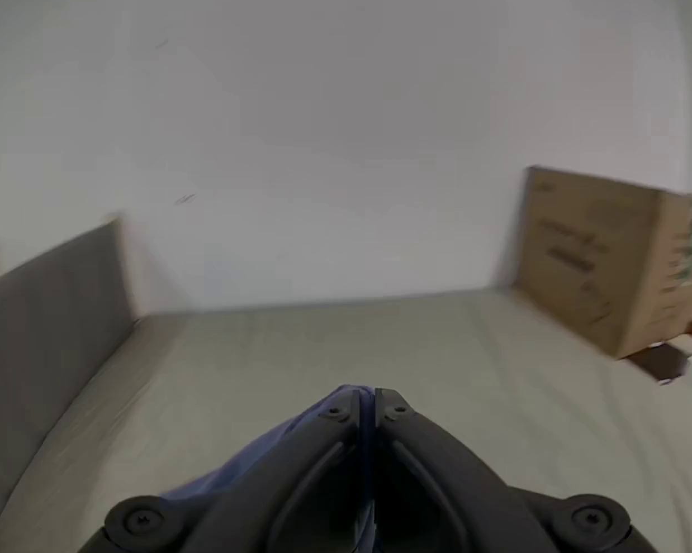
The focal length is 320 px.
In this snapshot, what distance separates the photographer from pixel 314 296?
3.746ft

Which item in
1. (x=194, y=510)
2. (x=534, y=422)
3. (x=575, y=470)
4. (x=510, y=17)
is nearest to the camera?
(x=194, y=510)

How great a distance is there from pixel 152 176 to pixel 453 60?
110.8cm

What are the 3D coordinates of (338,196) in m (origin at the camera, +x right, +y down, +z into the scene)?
(-0.026, -0.265, 1.029)

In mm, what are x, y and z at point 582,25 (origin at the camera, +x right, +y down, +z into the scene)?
(1017, -1091, 823)

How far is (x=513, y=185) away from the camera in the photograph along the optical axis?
1.084 m

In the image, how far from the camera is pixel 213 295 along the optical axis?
3.589 feet

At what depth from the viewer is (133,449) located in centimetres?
49.9

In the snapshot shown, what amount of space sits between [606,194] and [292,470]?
103.6 centimetres

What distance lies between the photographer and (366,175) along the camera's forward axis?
1.014 m

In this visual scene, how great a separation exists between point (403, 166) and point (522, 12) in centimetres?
84.1

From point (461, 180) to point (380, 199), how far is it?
0.310m

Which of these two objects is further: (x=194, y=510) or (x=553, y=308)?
(x=553, y=308)

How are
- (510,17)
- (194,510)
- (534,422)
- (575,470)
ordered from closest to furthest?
(194,510)
(575,470)
(534,422)
(510,17)

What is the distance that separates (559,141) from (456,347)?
95.2cm

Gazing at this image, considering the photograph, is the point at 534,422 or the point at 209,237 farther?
the point at 209,237

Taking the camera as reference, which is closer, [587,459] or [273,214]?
[587,459]

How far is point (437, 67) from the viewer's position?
898 millimetres

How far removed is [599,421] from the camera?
1.636 ft

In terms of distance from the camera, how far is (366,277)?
114.2cm

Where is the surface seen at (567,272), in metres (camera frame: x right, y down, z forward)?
(0.745, -0.007, 0.902)

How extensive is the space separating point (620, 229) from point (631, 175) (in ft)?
2.840

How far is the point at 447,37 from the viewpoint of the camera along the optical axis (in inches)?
33.70
